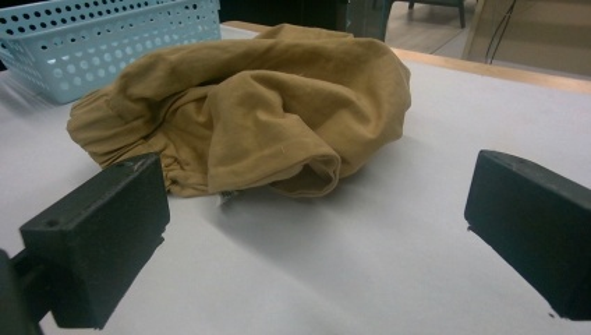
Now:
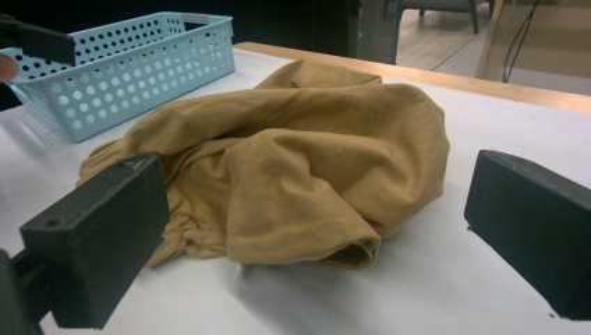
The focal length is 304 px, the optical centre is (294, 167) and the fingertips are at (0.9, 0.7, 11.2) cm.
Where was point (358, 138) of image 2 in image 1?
[327, 83]
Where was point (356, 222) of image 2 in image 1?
[319, 143]
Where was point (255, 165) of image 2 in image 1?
[234, 99]
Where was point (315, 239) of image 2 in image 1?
[283, 157]
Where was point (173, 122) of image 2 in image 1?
[160, 66]
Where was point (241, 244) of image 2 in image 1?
[221, 173]
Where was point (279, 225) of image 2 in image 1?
[254, 151]
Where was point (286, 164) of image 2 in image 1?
[261, 96]
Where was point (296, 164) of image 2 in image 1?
[269, 97]
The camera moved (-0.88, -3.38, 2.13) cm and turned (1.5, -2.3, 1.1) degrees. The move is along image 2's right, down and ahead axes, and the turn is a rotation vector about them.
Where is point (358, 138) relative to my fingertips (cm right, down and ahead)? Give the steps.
Match in image 1: (327, 83)
Lens distortion: small
With the camera's turn undone = (327, 83) rotated by (-1.5, 2.3, -1.1) degrees = (338, 90)
Shift in y = 90 − 138 = -48 px
Pixels from centre = 90 − 167 = -77 px
Depth = (focal length × move down − pixels from centre × move ahead) / shift = (304 × (-3.38) − (-77) × 2.13) / (-48) = (-1027.52 − (-164.01)) / (-48) = -863.51 / (-48) = 18.0 cm
Right of the camera = (x − centre x) × depth / focal length = (358 − 294) × 18.0 / 304 = 3.8 cm
Down from the camera = (y − centre y) × depth / focal length = (138 − 167) × 18.0 / 304 = -1.7 cm
From the fingertips = (right, down, depth) − fingertips = (3.8, -1.7, 18.0) − (0.9, 0.7, 11.2) = (2.9, -2.4, 6.8) cm
Would the fingertips close on that exact spot? no
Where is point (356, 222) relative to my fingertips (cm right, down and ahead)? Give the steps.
Match in image 1: (319, 143)
Lens distortion: small
With the camera's turn undone = (319, 143) rotated by (-1.5, 2.3, -1.1) degrees = (331, 150)
Shift in y = 150 − 222 = -72 px
Pixels from centre = 150 − 167 = -17 px
Depth = (focal length × move down − pixels from centre × move ahead) / shift = (304 × (-3.38) − (-17) × 2.13) / (-72) = (-1027.52 − (-36.21)) / (-72) = -991.31 / (-72) = 13.8 cm
Right of the camera = (x − centre x) × depth / focal length = (356 − 294) × 13.8 / 304 = 2.8 cm
Down from the camera = (y − centre y) × depth / focal length = (222 − 167) × 13.8 / 304 = 2.5 cm
From the fingertips = (right, down, depth) − fingertips = (2.8, 2.5, 13.8) − (0.9, 0.7, 11.2) = (1.9, 1.8, 2.6) cm
Would the fingertips close on that exact spot? no
